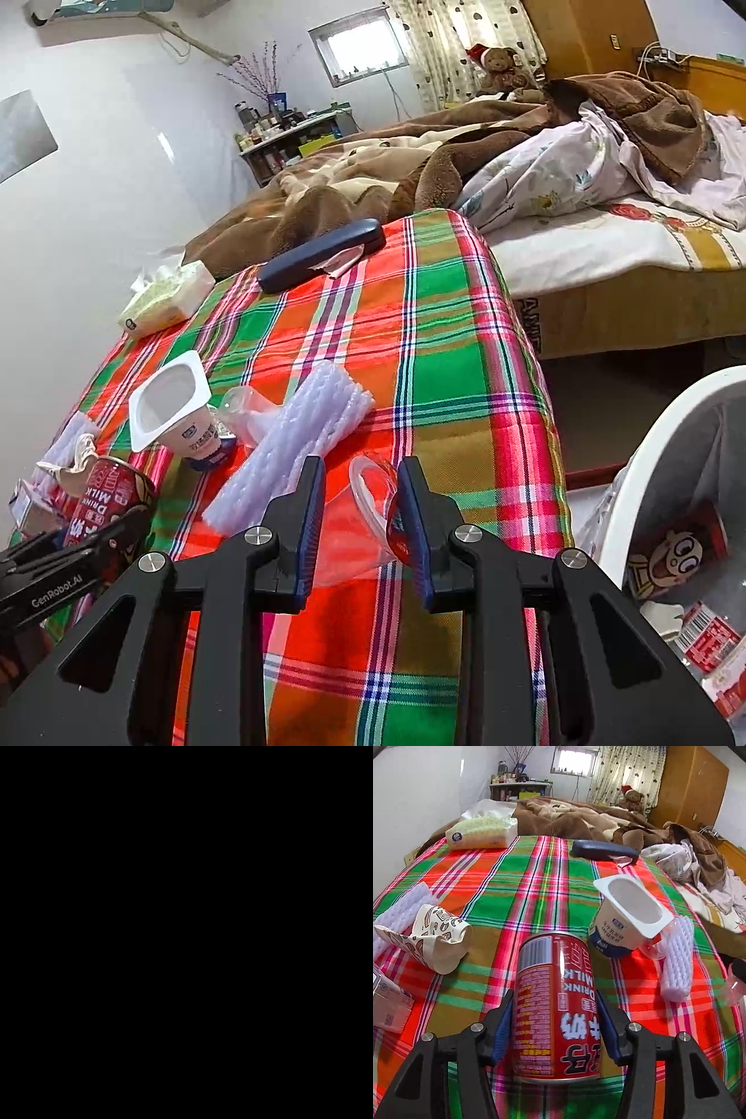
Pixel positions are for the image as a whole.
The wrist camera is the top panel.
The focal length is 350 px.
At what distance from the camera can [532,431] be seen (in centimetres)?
16.1

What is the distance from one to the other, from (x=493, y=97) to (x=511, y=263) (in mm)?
2021

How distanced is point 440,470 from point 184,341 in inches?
13.31

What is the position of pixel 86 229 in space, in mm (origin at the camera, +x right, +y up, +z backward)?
(-1114, 576, -959)

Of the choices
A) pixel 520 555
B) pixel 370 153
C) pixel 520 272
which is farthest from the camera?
pixel 370 153

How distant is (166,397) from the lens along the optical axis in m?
0.204

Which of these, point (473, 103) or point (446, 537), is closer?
point (446, 537)

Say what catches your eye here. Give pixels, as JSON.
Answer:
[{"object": "white trash bin", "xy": [659, 435]}, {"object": "clear plastic cup", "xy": [358, 516]}]

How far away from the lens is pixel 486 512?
0.141m

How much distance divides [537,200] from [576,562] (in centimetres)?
58.4

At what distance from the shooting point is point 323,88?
6.253 ft

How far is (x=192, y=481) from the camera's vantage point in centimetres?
21.2

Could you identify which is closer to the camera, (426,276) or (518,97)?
(426,276)

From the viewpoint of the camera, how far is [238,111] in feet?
6.180

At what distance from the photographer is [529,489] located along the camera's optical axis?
0.140 m

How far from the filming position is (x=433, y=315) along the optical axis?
25.2 cm

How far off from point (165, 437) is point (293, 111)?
2.609 m

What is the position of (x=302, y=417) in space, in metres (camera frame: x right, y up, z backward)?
(-0.037, -0.023, -0.181)
